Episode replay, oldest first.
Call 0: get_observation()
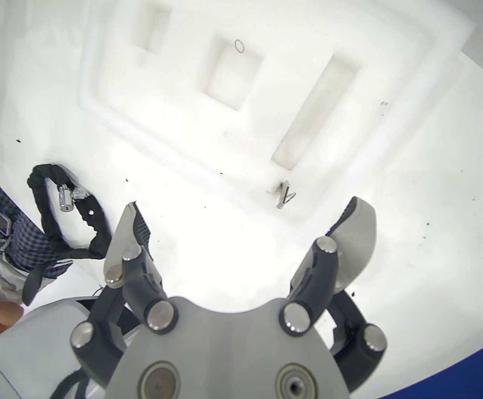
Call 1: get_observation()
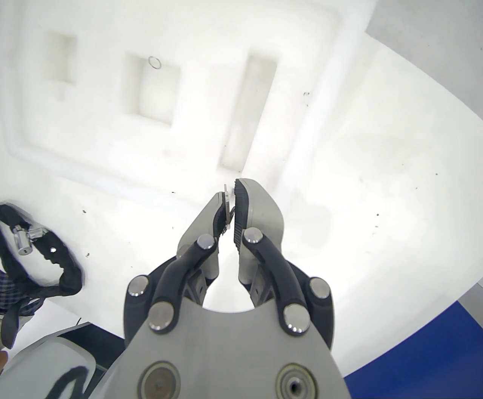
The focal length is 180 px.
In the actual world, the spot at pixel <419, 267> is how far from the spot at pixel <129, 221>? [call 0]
around 28.1 centimeters
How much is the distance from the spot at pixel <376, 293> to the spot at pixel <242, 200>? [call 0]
around 19.9 centimeters
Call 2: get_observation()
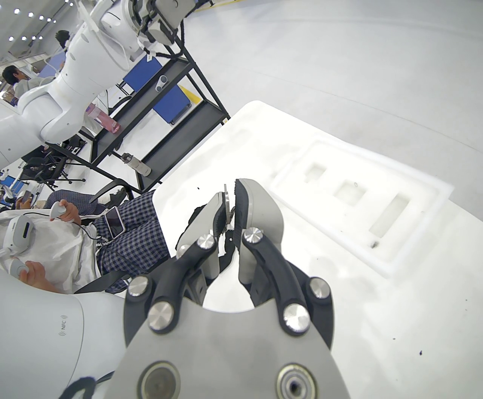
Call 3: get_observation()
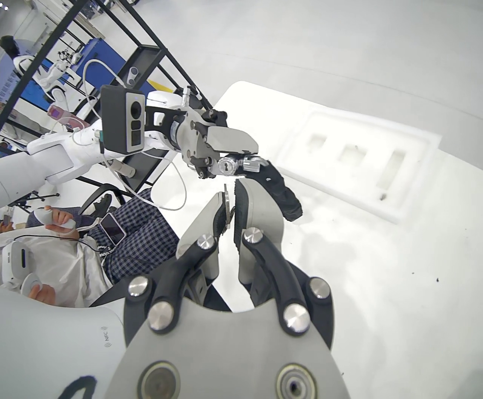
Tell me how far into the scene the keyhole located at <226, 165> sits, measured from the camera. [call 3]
around 18.5 centimeters
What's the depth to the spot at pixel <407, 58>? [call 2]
around 112.0 centimeters
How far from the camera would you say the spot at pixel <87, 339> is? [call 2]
around 32.6 centimeters
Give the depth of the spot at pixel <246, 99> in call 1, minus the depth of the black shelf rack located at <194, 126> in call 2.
-109.6 centimeters
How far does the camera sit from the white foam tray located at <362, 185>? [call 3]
around 39.0 centimeters
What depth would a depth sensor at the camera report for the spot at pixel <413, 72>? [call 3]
around 96.0 centimeters
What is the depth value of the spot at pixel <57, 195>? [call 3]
around 251.2 centimeters
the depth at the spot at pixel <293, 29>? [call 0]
around 12.9 centimeters
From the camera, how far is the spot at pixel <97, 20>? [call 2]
around 28.3 centimeters
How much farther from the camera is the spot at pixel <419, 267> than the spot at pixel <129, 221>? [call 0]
around 8.0 centimeters
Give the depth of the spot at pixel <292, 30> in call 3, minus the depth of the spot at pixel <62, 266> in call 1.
123.0 centimeters
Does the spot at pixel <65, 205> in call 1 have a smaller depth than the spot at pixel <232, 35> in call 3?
yes
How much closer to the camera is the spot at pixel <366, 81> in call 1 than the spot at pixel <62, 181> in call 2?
292.3 centimeters
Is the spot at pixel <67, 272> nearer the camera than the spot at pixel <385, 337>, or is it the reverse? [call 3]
the spot at pixel <385, 337>
